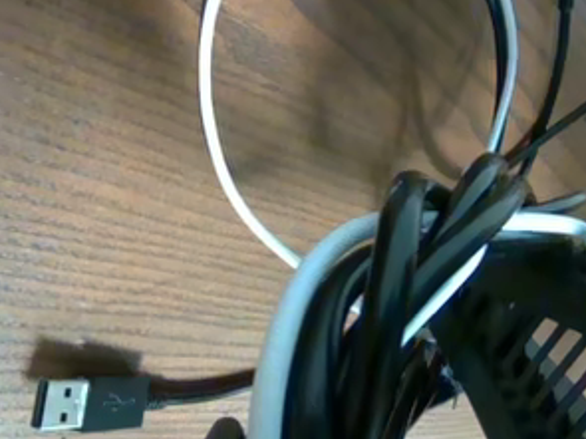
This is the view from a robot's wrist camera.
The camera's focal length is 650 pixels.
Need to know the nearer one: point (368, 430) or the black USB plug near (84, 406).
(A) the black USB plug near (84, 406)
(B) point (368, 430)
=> (B) point (368, 430)
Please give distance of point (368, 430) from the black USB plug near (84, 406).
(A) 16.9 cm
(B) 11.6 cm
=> (B) 11.6 cm
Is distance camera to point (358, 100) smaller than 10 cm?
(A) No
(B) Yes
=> (A) No
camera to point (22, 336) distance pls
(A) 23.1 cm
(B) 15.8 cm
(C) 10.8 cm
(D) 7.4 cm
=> (B) 15.8 cm
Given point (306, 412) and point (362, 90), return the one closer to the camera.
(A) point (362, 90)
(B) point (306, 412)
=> (B) point (306, 412)
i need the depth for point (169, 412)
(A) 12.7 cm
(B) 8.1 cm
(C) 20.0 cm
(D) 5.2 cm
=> (C) 20.0 cm
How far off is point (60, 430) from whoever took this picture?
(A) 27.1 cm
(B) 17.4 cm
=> (B) 17.4 cm
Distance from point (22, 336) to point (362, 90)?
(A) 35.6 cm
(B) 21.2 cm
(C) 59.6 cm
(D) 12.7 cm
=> (D) 12.7 cm
